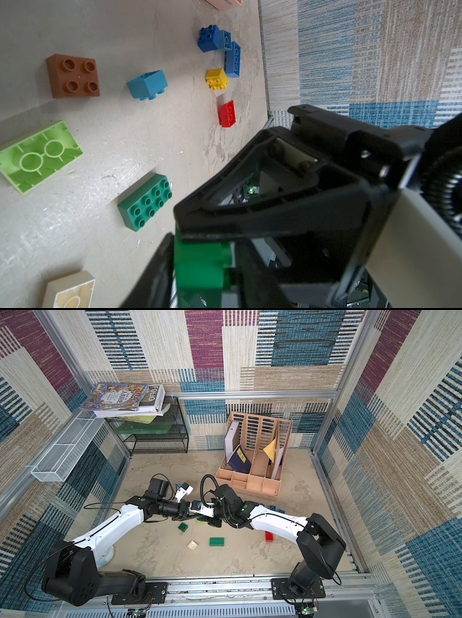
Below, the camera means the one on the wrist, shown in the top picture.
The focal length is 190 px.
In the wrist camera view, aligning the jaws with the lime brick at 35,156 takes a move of 4.9 inches left and 0.6 inches up.
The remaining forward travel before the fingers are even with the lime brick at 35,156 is 2.1 inches.
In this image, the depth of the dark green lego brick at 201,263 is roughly 3.1 inches.
